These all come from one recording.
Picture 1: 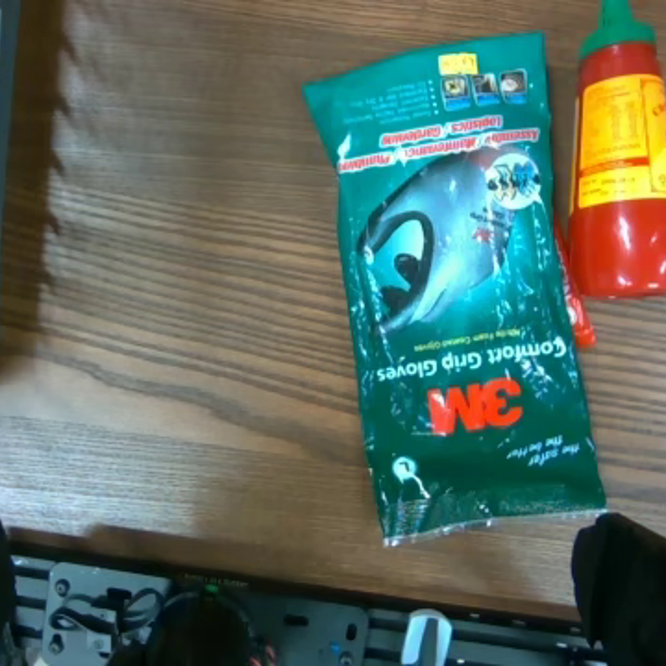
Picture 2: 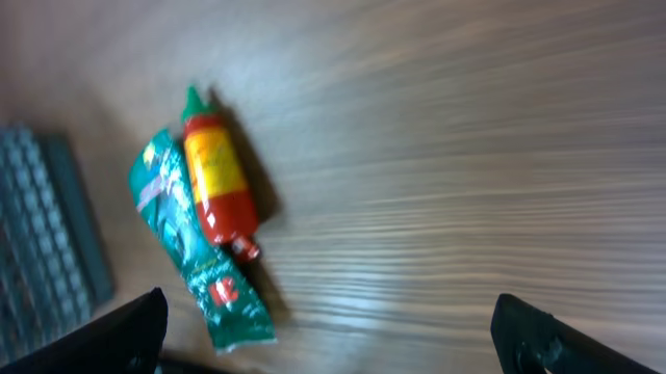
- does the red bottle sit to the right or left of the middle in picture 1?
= right
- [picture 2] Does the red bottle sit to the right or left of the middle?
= left
